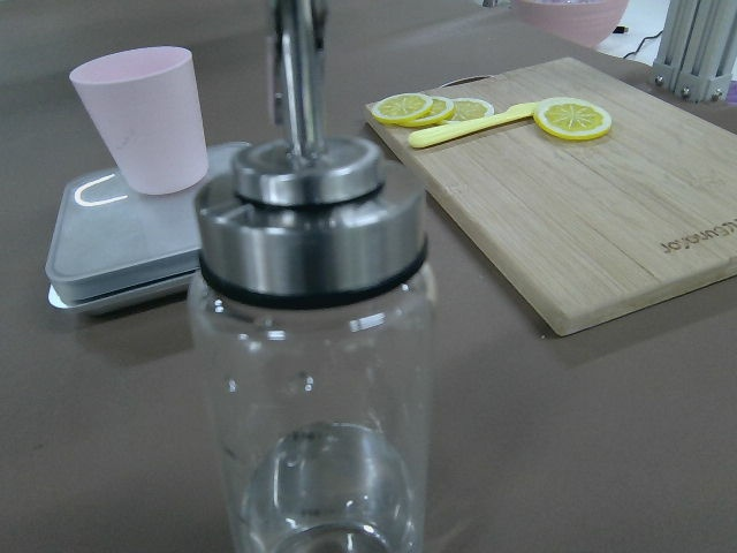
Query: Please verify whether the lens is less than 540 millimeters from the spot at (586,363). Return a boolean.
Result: True
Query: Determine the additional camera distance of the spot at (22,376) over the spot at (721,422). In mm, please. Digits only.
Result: 62
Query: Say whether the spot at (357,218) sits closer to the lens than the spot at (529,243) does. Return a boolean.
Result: True
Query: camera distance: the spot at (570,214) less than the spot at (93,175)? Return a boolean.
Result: True
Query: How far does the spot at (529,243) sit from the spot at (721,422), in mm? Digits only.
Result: 141
